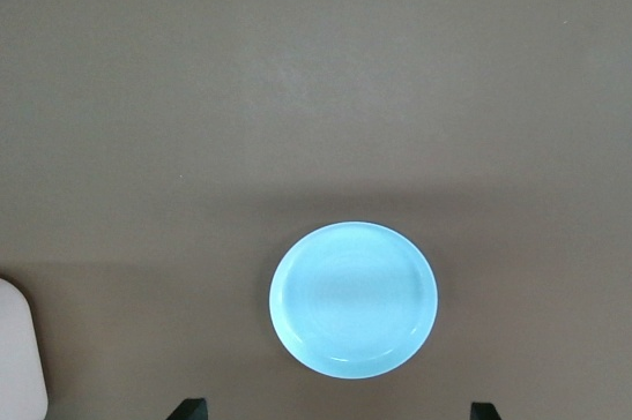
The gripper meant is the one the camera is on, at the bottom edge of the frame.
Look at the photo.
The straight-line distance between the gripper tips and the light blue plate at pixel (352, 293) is 0.343 m.
